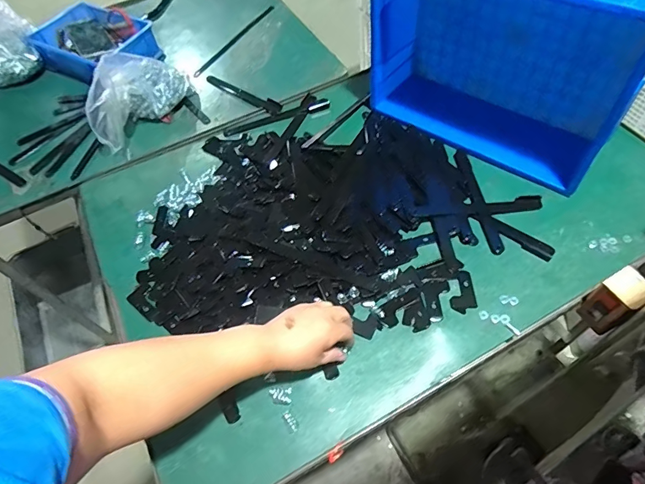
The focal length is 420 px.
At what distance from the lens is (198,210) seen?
2.301ft

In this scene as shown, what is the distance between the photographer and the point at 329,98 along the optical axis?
82.4 cm

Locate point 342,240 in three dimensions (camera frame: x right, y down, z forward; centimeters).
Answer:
(3.1, -0.3, 64.1)

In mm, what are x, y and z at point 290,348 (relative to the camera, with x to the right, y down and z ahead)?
(-37, 122, 483)

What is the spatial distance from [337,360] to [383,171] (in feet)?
1.049

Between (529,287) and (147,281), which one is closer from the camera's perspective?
(529,287)

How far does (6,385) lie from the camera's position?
0.289 m

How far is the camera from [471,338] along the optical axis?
22.03 inches

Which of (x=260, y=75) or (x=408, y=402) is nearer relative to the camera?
(x=408, y=402)

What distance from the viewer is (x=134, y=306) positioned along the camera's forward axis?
64.1 cm

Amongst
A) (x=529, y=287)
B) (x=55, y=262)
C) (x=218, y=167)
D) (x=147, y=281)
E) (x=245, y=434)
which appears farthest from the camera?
(x=55, y=262)

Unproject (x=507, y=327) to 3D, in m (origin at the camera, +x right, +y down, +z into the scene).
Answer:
(0.252, 0.117, 0.565)

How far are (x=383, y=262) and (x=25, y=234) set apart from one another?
47.55 inches

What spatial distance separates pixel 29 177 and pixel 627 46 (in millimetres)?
1011

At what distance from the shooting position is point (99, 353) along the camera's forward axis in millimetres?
380

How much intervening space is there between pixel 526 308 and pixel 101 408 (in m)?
0.520

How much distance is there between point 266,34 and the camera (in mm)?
941

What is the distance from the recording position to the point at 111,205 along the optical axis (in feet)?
2.415

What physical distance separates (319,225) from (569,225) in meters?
0.385

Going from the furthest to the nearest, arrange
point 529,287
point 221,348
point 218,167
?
point 218,167 > point 529,287 > point 221,348

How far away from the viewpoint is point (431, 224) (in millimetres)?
666

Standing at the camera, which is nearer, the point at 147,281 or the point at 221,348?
the point at 221,348

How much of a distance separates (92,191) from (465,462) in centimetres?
100.2
